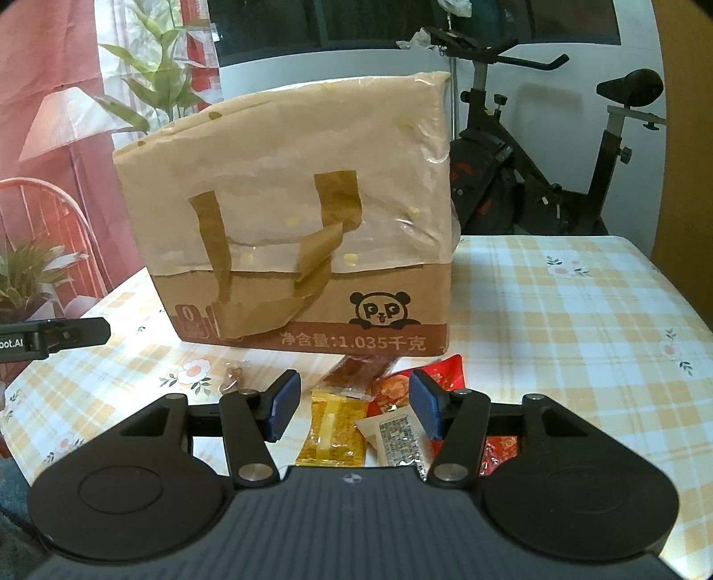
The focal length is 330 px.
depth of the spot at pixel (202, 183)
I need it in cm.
22.6 cm.
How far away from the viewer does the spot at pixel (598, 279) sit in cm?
31.8 cm.
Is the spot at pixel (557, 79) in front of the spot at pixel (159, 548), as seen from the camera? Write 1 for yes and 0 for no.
0
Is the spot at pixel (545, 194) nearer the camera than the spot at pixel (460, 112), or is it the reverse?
The spot at pixel (545, 194).
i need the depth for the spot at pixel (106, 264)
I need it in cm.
54.2 cm.
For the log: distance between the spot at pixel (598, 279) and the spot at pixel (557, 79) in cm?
114.8 cm.
